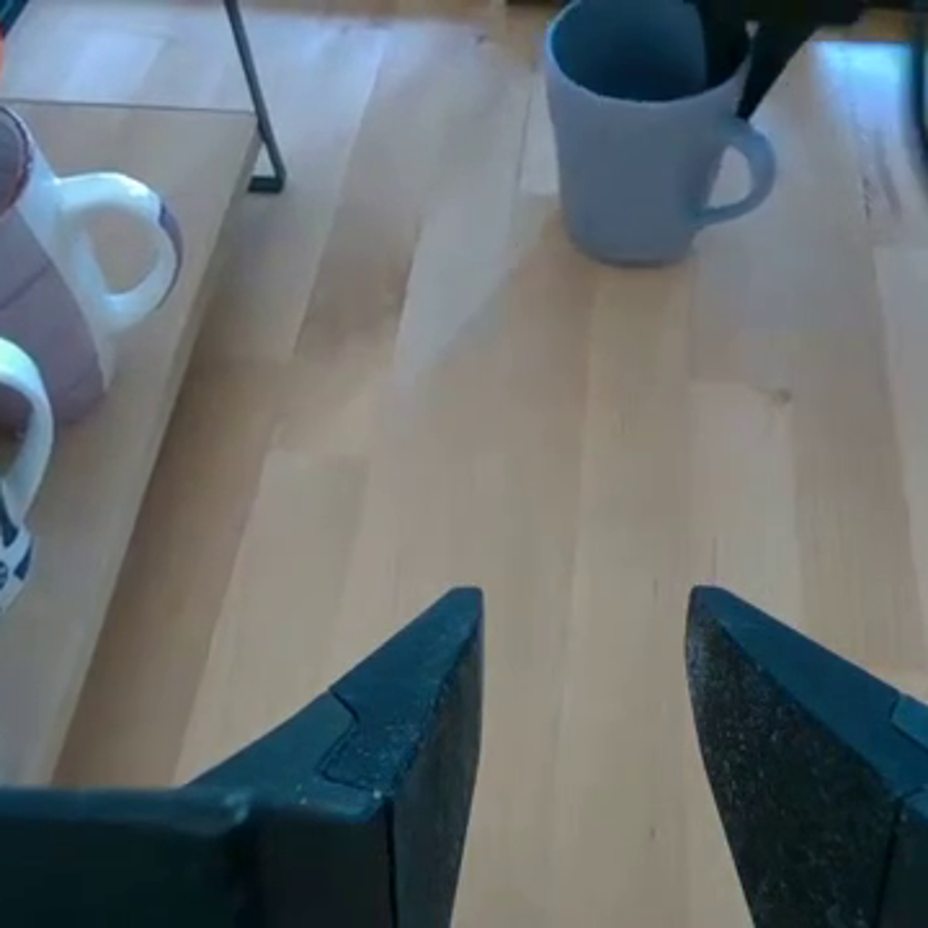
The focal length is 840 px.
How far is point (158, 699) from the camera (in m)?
0.322
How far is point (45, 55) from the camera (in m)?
0.515
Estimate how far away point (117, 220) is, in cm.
38.4
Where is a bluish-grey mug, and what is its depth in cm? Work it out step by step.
Location: (640, 130)
Edge pixels: (555, 141), (736, 116)
Span in the image = √((736 − 555)² + (141 − 116)²) = 183 px
Physical span ≈ 8.0 cm
Depth = focal length × physical span ÷ span in the image = 840 × 8.0 ÷ 183 = 36.7 cm
